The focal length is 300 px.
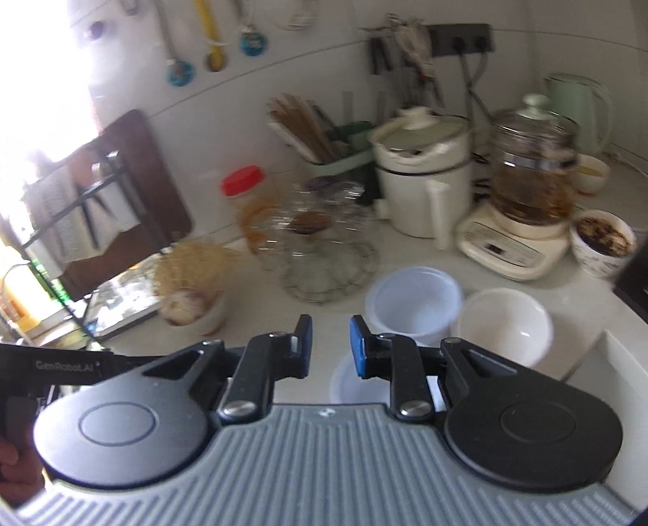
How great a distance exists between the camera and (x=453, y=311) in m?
0.327

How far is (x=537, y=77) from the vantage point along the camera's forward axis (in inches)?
27.01

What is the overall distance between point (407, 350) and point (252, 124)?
589mm

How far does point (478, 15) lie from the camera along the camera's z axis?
547 mm

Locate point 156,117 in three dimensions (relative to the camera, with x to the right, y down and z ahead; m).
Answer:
(-0.350, -0.267, 0.494)

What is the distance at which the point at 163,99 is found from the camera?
0.481 metres

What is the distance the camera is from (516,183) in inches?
14.18

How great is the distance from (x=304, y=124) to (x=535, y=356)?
52.1cm

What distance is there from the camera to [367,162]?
0.566 metres

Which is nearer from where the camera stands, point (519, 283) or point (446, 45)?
point (519, 283)

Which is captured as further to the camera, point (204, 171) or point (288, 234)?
point (204, 171)

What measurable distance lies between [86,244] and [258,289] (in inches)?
14.03

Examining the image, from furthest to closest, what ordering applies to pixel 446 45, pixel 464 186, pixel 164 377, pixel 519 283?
pixel 446 45 → pixel 464 186 → pixel 519 283 → pixel 164 377

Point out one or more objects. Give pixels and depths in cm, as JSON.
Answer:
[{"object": "white bowl", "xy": [506, 324], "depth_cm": 32.4}]

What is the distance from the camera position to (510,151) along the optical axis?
0.344m

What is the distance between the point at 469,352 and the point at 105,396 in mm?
99

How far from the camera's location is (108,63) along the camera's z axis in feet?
1.291

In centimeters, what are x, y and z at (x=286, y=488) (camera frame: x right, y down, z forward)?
(-0.6, 3.7, 3.5)
